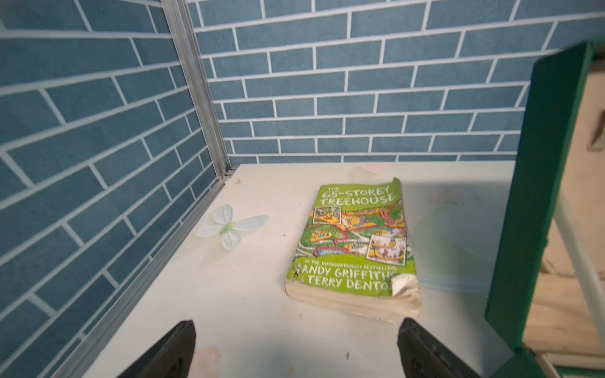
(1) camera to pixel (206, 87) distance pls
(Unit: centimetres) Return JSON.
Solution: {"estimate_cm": 44}
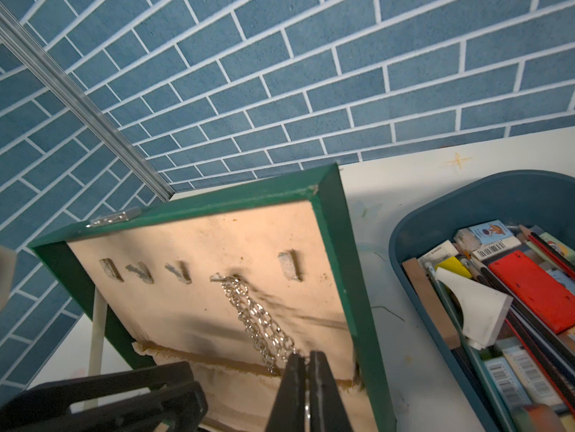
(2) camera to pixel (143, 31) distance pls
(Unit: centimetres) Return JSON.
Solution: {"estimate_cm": 42}
